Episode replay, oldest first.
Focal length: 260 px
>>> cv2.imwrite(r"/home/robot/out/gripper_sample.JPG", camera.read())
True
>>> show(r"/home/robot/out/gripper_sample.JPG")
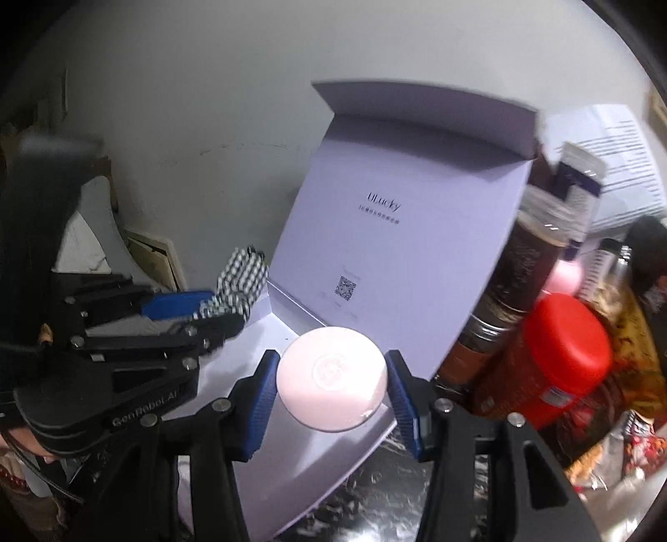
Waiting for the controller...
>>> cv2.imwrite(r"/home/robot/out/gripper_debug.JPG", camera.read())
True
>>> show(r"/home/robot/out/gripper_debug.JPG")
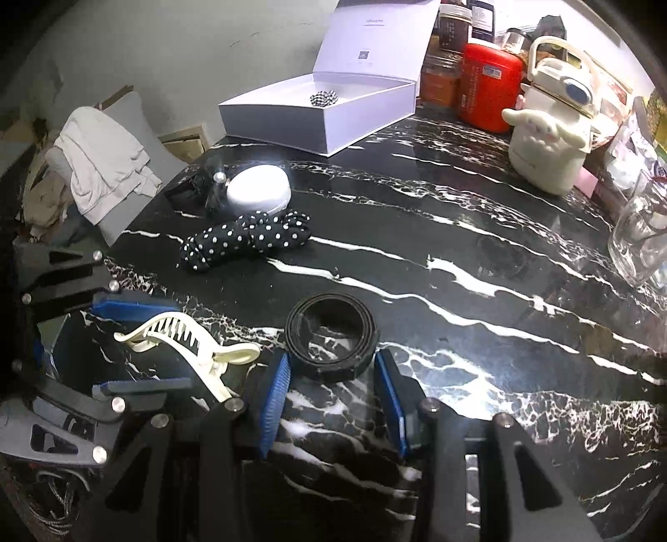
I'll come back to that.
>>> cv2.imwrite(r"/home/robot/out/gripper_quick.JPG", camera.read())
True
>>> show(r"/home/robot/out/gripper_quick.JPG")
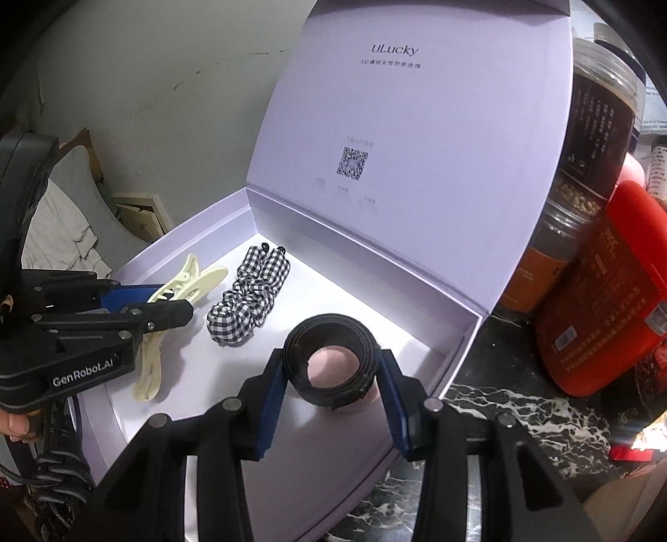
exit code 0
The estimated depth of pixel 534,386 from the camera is 14.1 cm.
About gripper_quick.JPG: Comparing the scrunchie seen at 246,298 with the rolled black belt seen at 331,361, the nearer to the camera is the rolled black belt.
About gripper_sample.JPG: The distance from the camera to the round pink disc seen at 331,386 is 10.2 cm.
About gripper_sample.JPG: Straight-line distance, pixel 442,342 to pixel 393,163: 16.8 cm.
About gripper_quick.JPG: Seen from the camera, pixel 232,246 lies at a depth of 23.8 cm.
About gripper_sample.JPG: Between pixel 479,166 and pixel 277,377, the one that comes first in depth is pixel 277,377.
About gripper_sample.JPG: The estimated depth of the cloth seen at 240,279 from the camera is 18.0 cm.
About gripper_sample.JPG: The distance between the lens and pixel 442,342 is 19.2 cm.
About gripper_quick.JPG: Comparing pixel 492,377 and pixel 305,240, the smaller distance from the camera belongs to pixel 492,377.
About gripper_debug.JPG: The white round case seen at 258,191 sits 17.1 cm from the camera.
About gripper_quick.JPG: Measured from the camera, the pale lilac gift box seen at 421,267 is 13.6 cm away.
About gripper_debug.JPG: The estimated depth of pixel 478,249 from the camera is 16.7 cm.
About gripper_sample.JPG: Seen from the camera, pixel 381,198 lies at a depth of 22.4 cm.
